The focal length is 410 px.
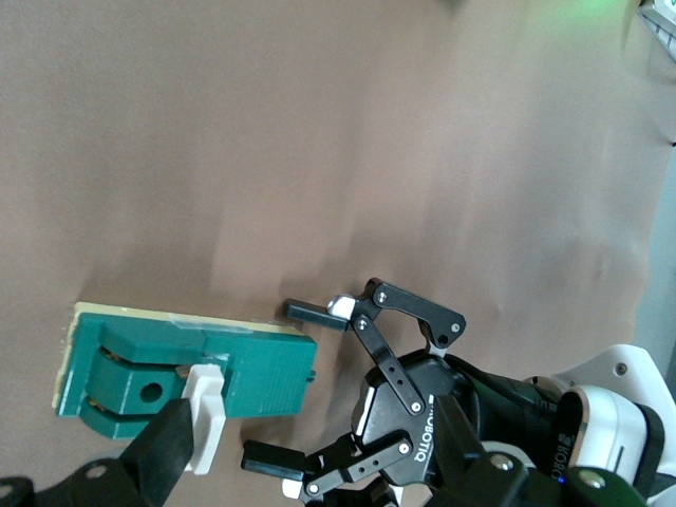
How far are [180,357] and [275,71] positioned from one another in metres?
0.155

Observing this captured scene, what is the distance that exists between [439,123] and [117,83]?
0.688 ft

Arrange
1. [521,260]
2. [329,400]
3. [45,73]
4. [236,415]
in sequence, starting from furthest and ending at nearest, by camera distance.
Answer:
1. [521,260]
2. [329,400]
3. [236,415]
4. [45,73]

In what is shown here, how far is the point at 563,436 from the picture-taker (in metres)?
0.200

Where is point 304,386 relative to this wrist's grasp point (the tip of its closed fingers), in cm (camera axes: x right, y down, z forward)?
(-0.9, 1.4, 6.6)

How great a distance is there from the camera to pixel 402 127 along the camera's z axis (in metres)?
0.279

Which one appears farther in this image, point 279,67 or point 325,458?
point 325,458

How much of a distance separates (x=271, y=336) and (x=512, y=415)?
145 mm

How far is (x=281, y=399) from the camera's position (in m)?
0.222

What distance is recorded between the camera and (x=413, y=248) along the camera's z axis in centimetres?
30.4

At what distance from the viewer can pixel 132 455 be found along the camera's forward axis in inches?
4.47

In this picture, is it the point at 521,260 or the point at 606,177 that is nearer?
the point at 521,260

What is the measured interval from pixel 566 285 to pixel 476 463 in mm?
408

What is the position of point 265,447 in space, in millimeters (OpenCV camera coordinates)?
(-46, 119, 251)

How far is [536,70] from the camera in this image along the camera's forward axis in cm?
35.4

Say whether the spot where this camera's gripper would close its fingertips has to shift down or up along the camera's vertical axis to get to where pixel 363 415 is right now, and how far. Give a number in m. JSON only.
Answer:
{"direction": "down", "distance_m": 0.039}

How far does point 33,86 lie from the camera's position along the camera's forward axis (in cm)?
16.4

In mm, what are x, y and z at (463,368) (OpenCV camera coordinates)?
(77, 71, 255)

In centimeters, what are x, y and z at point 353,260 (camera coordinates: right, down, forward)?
(0.9, 0.3, 27.4)

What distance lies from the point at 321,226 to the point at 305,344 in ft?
0.241

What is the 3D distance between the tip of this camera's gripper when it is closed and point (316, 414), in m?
0.125

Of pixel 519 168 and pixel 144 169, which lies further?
pixel 519 168

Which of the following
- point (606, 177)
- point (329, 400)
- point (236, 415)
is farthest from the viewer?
point (606, 177)

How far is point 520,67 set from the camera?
0.341 m

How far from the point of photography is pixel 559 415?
8.06 inches

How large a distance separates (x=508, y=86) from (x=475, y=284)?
0.168 m

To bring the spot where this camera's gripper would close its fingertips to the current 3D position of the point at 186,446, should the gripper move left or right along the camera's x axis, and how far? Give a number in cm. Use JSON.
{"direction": "left", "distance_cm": 4.3}
